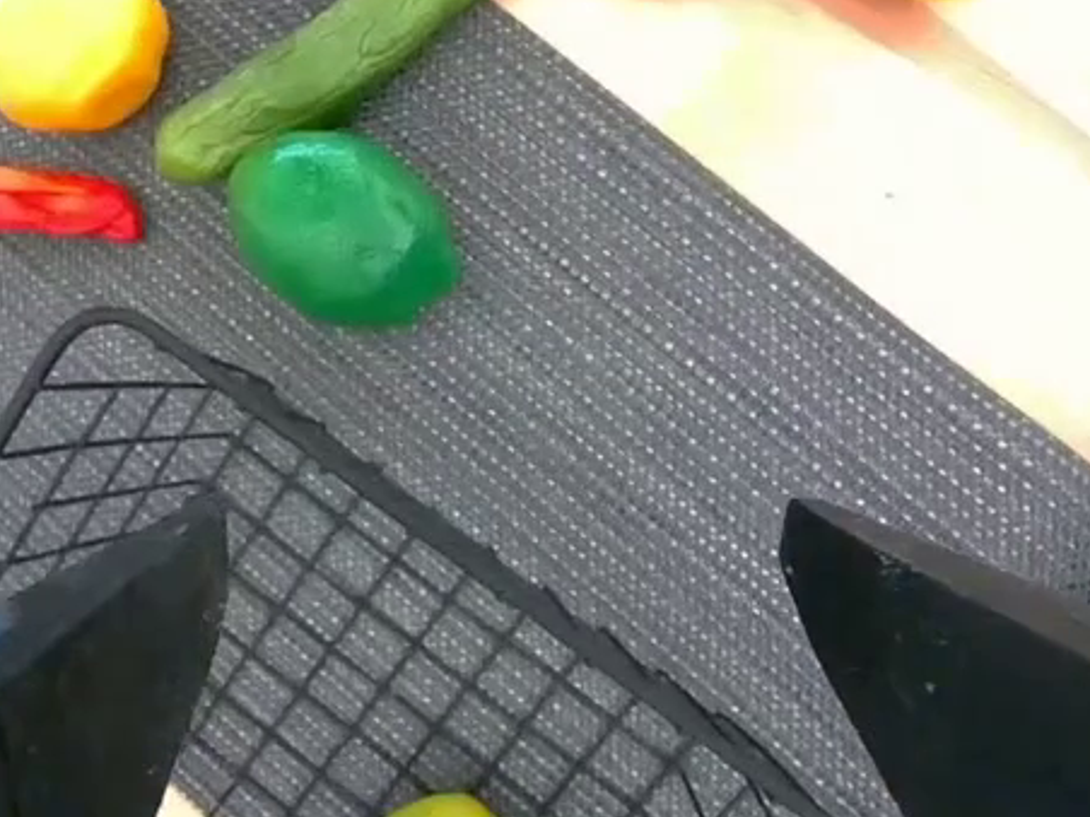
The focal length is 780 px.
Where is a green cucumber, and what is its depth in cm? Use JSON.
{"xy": [292, 90], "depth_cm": 29.0}
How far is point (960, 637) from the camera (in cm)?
7.5
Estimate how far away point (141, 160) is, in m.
0.338
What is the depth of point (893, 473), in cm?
29.7
